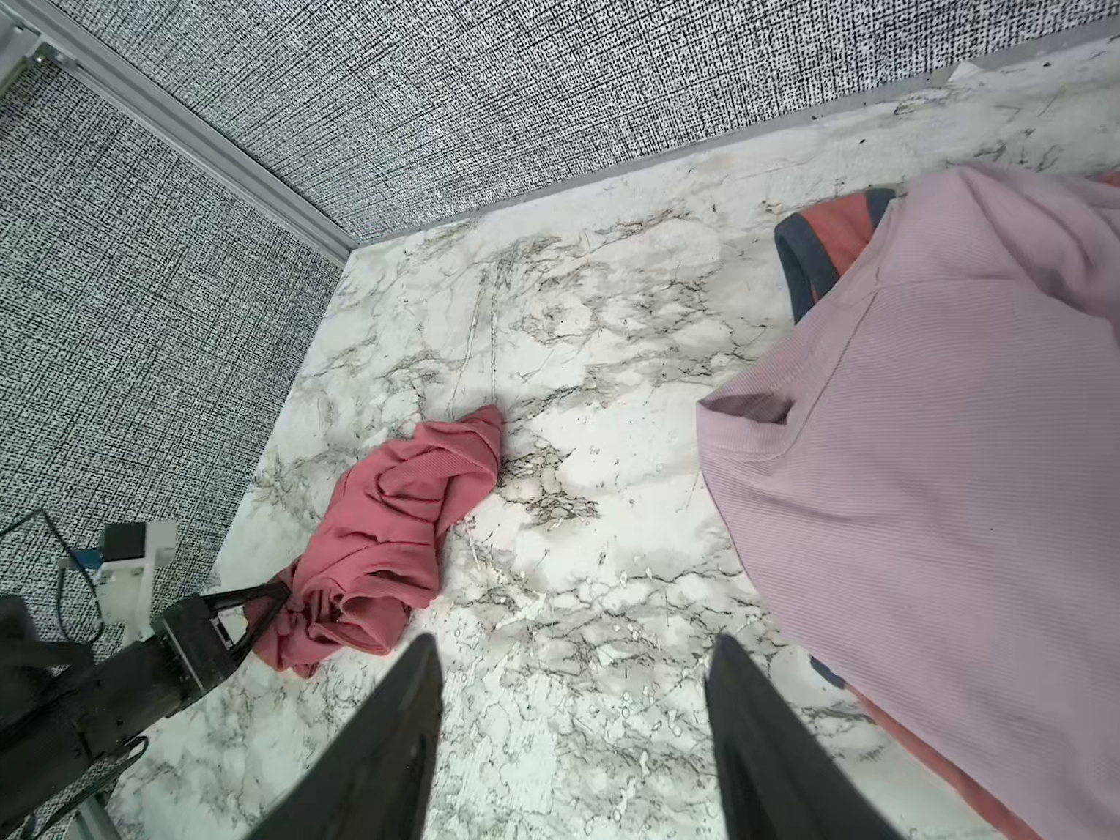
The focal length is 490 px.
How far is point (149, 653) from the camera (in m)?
0.366
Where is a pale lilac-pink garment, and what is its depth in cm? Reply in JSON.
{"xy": [1004, 457], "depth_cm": 18.5}
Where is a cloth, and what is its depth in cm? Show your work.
Location: (365, 573)
Opposite edges: (300, 674), (462, 418)
Span in the image = √((462 - 300)² + (674 - 418)²) = 303 px
Real span ≈ 26.1 cm
Depth = focal length × real span / span in the image = 490 × 26.1 / 303 = 42.2 cm
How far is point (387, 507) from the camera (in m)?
0.419
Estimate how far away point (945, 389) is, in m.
0.202
